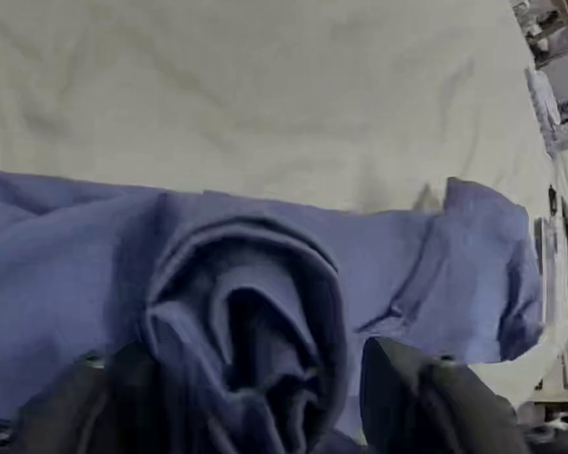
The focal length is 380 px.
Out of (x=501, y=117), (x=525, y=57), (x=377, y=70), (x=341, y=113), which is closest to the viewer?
(x=341, y=113)

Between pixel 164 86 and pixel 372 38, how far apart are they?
189 mm

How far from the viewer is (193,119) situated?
0.518ft

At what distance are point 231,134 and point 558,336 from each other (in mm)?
674

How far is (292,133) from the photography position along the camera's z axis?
19.5cm

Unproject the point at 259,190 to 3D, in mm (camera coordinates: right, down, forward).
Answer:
(-11, -17, 176)

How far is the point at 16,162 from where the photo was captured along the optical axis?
4.28 inches

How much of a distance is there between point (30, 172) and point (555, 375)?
6.176 feet

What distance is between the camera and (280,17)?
202mm

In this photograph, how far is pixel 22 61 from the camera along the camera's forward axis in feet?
0.364

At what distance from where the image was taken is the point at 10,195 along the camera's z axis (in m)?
0.106

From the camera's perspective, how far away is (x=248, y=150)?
0.175 meters

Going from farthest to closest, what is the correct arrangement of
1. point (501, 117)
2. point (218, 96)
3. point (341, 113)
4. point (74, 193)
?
point (501, 117)
point (341, 113)
point (218, 96)
point (74, 193)

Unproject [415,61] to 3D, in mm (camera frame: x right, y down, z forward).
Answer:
(121, -147, 305)

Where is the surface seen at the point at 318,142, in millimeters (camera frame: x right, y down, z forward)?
(19, -47, 206)

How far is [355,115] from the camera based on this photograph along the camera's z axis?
233 mm

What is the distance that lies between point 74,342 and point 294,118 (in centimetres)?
15.2

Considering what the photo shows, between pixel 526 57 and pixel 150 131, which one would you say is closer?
pixel 150 131

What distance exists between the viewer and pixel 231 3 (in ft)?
0.590

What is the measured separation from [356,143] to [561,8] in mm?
2182

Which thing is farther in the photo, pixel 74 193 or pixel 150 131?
pixel 150 131

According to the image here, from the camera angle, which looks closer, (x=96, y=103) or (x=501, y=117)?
(x=96, y=103)

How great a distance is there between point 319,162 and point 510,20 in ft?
2.924
